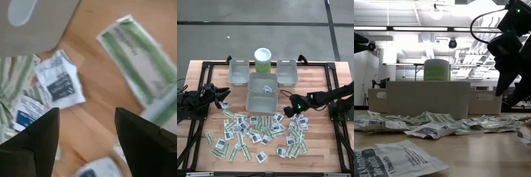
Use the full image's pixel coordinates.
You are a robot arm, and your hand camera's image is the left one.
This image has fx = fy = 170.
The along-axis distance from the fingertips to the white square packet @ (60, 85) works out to 0.063 m.
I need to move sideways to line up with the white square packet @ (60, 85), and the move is 0.025 m to the left.
